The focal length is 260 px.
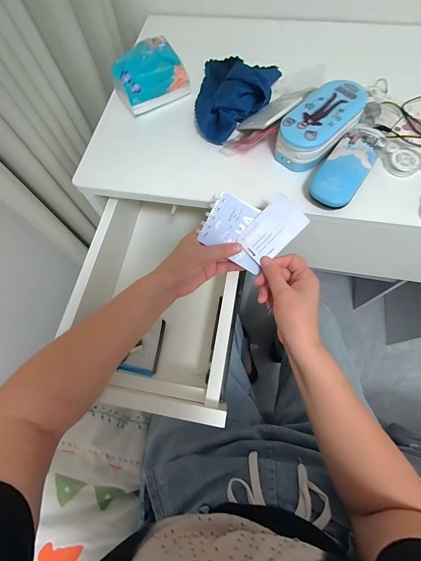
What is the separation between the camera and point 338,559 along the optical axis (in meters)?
0.213

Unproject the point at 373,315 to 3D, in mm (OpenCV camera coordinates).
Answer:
(669, 145, 1076)

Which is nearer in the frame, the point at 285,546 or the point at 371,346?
the point at 285,546

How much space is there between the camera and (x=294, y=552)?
21.0 cm

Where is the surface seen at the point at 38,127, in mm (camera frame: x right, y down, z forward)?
(-281, -249, 427)

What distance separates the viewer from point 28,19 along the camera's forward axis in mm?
386

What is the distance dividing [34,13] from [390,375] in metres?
1.364

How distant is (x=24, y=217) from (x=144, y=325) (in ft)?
1.448

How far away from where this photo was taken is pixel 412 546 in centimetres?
22.8

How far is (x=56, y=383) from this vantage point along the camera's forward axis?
28.1cm

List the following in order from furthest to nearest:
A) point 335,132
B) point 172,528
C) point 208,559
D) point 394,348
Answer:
point 394,348
point 335,132
point 172,528
point 208,559

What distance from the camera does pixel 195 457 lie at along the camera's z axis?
39.2cm

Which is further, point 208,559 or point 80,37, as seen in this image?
point 80,37

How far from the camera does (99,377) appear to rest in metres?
0.306

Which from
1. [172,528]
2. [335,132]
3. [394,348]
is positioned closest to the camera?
[172,528]

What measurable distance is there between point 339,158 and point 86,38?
0.521 metres

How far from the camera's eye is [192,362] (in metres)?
0.456

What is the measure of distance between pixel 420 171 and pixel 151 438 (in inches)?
24.39

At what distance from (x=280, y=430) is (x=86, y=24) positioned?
0.801 metres

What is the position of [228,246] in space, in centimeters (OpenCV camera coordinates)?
(2.4, -4.4, 34.3)

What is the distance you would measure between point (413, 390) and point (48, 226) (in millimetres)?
1307

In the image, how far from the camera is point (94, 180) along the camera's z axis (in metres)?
0.454

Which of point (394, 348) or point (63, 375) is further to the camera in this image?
point (394, 348)
